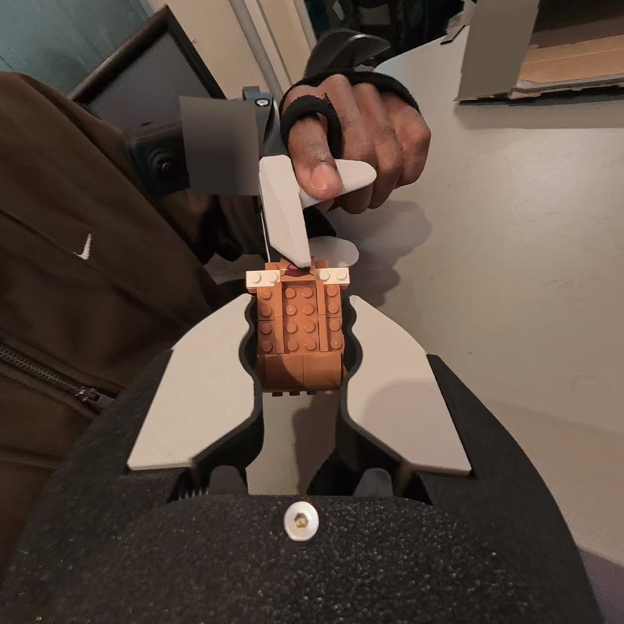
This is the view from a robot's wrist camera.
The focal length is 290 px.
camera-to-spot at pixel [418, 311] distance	0.242 m.
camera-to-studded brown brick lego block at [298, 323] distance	0.131 m.
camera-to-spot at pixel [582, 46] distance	0.340 m.
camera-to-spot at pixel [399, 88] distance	0.190 m.
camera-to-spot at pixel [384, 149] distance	0.182 m.
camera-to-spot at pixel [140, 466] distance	0.059 m.
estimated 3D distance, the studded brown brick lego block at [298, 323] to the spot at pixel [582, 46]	0.474 m.
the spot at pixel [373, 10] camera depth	1.629 m.
